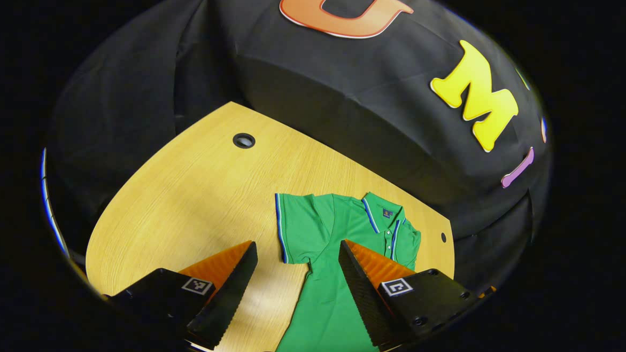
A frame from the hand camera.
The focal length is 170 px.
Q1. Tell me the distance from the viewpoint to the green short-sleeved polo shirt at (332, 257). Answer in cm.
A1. 27.2

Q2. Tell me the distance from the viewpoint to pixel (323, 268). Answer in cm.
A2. 24.9

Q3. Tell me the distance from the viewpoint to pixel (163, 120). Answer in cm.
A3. 38.3

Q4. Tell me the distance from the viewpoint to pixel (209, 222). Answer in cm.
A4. 21.6

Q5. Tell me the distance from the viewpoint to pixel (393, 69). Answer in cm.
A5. 28.2

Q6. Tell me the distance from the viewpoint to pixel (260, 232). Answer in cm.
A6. 24.7

